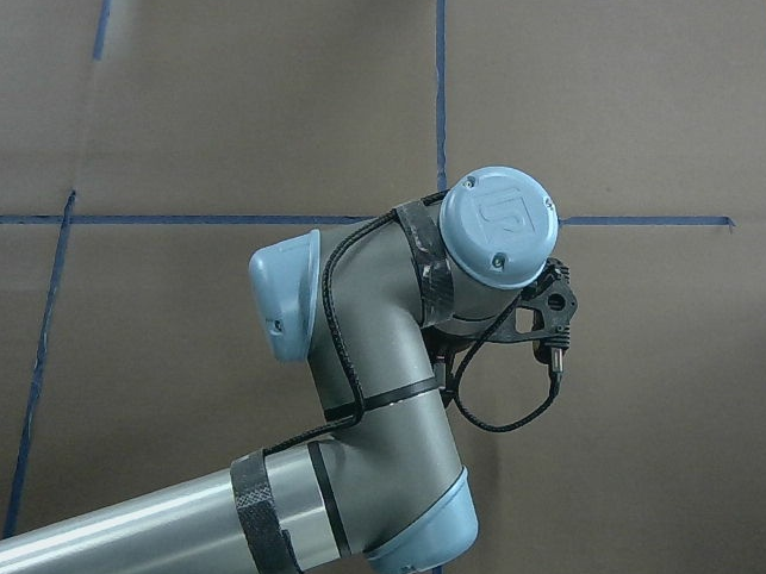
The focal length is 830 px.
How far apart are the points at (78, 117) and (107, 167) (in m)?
0.072
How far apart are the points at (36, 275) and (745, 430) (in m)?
0.741
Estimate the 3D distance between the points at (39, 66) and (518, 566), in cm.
78.2
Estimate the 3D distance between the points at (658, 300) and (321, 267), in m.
0.463
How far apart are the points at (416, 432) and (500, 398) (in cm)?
32.9
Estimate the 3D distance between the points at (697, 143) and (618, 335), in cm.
25.2
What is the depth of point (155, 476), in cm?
79.6
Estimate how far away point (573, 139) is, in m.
0.938
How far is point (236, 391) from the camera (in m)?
0.828
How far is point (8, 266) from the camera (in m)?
0.876
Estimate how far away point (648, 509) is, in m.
0.791
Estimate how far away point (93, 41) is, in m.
0.979
